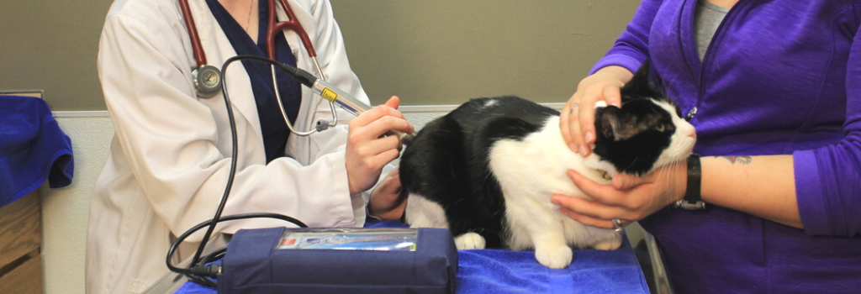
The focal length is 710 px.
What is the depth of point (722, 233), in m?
0.946
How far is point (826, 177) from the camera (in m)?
0.827
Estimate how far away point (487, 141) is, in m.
1.121
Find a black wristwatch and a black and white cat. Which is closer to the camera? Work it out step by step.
Black wristwatch: at (692, 186), depth ≈ 90.6 cm
Black and white cat: at (530, 167), depth ≈ 105.6 cm
Compare the depths: 90.6 < 105.6
Answer: black wristwatch
